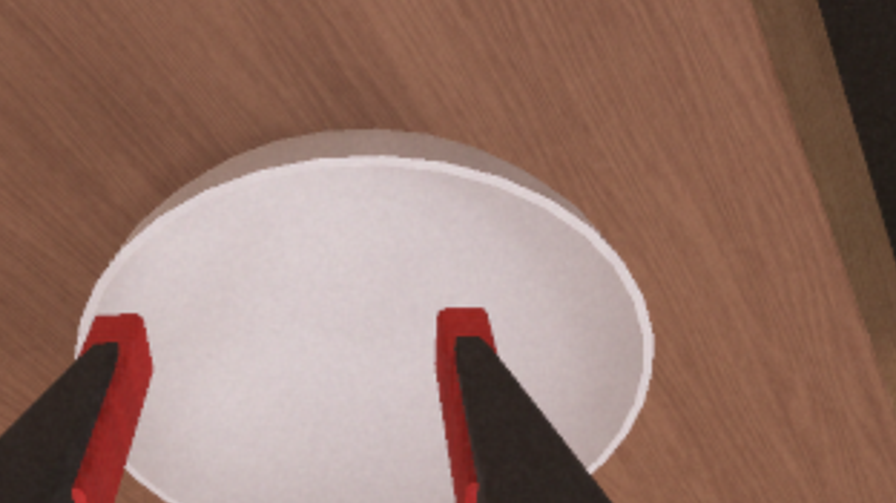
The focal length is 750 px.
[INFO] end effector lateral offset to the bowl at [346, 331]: 1.1 cm to the right.
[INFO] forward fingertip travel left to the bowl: 15.3 cm.
